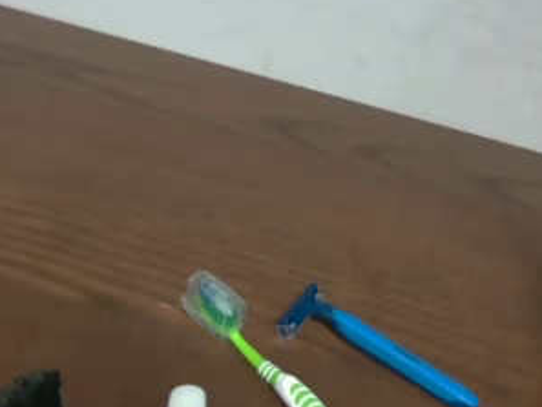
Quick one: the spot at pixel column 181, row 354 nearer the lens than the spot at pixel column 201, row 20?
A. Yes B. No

A

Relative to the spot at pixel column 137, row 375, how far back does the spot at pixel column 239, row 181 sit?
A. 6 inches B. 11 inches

A

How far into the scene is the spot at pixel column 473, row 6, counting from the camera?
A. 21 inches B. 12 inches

A

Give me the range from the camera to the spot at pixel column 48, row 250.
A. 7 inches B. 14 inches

B

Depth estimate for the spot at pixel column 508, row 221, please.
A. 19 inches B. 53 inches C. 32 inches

A

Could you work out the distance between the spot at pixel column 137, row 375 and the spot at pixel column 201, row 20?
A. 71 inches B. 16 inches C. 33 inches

B

